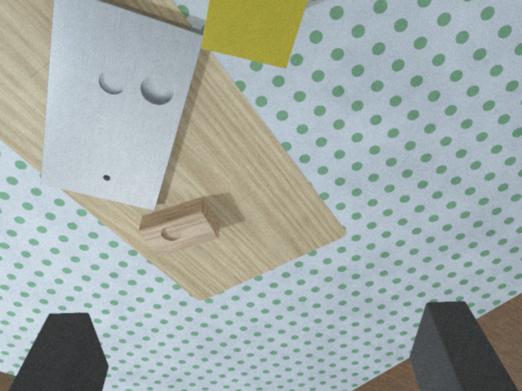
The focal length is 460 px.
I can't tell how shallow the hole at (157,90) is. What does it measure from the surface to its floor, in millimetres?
roughly 7mm

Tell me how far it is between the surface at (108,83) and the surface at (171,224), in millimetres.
roughly 146mm

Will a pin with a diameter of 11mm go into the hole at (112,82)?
yes

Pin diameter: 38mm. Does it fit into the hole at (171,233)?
no

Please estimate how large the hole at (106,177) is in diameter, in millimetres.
roughly 7mm

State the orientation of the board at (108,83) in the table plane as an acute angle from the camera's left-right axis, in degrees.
roughly 70°

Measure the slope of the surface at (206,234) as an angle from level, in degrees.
roughly 0°

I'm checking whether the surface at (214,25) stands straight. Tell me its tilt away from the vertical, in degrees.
roughly 90°

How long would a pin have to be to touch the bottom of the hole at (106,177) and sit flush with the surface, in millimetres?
roughly 5mm

